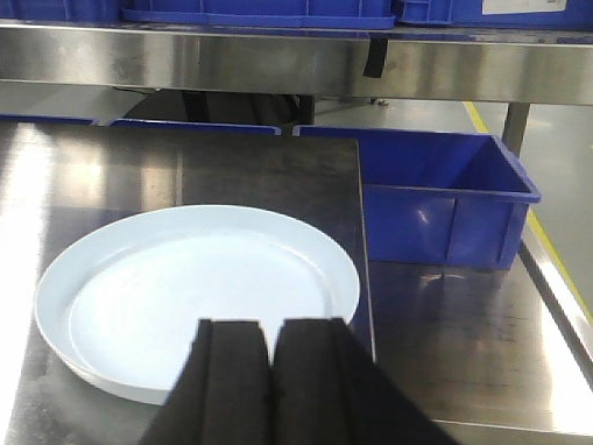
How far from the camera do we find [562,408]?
866 millimetres

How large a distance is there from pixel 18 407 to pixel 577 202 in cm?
198.1

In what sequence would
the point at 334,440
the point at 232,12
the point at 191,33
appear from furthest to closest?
the point at 232,12, the point at 191,33, the point at 334,440

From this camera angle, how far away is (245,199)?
1.558 feet

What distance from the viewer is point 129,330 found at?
32.2 centimetres

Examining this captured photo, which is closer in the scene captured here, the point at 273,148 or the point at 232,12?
the point at 273,148

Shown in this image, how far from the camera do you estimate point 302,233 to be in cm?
39.3

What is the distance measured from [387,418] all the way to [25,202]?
44.1cm

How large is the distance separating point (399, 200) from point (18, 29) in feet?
2.45

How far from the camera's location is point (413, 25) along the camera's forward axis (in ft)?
2.44

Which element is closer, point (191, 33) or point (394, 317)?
point (191, 33)

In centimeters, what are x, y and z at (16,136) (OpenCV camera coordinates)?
(-28.8, -8.8, 57.9)

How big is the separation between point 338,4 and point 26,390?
0.60 m

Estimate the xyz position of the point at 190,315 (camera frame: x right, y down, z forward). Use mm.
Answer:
(-62, 54, 336)

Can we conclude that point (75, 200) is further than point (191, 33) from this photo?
No

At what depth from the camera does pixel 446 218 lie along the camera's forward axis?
113.4cm

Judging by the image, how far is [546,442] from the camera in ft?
2.60

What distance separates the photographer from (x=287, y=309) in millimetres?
345

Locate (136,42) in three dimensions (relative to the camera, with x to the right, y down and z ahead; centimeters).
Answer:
(-16.2, -18.3, 57.4)

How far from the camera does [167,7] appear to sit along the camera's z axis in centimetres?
73.0

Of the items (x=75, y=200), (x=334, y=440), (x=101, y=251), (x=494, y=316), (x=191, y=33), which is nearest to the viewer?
(x=334, y=440)

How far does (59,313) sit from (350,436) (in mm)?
279

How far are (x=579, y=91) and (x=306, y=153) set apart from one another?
0.901 feet
